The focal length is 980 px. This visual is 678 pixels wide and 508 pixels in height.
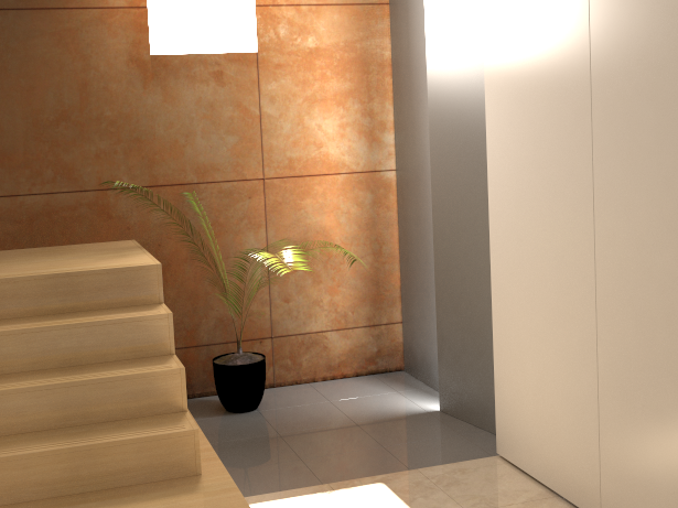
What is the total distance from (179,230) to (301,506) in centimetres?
201

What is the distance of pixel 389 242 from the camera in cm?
582

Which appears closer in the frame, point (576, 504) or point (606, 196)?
point (606, 196)

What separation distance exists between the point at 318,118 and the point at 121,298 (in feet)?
5.85

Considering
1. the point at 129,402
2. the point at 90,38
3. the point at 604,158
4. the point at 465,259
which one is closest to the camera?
the point at 604,158

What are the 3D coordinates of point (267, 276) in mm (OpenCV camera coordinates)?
(-411, 125, 5605)

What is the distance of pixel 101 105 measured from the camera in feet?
17.0

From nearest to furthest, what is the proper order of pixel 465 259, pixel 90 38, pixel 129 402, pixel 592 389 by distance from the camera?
pixel 592 389 < pixel 129 402 < pixel 465 259 < pixel 90 38

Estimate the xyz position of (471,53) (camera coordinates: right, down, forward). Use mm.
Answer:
(620, -940, 4554)

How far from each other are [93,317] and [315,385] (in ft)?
6.16

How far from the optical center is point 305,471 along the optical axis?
4.37 meters

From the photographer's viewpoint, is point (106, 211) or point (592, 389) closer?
point (592, 389)

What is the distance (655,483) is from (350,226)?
110 inches

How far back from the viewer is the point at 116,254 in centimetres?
479

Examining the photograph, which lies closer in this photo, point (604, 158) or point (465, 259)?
point (604, 158)

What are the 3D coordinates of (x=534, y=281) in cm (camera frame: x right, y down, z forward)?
(77, 11, 391)

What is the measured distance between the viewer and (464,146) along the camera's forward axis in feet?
15.4

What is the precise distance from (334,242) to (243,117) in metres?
0.91

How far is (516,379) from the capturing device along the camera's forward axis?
4129mm

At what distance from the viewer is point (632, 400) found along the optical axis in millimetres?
3358

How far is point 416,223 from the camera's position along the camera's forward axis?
18.2 ft

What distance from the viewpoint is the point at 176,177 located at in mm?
5367

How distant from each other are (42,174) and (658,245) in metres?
3.30
